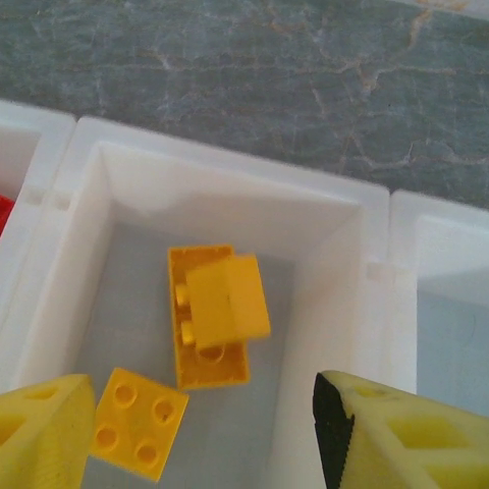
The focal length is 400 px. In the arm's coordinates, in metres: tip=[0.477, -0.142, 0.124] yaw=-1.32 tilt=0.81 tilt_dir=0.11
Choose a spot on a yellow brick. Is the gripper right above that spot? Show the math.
Yellow brick: at (140, 413)
Going straight down, the gripper lands at: (177, 393)
Error right in the image ≈ -0.014 m
Error up in the image ≈ -0.007 m
Image right, in the arm's axes = (cos(yaw), sin(yaw)) = (cos(-1.32), sin(-1.32)) = (0.248, -0.969)
Image up, in the arm's axes = (-sin(yaw), cos(yaw)) = (0.969, 0.248)
Move = error right × image right + error up × image up = -0.014 × (0.248, -0.969) + (-0.007) × (0.969, 0.248) = (-0.010, 0.012) m
Target = tip + move = (0.477, -0.142) + (-0.010, 0.012) = (0.467, -0.130) m
Distance to move = √((-0.010)² + 0.012²) = 0.016 m
Lined up (within 0.02 m)? 0.016 < 0.02, so yes
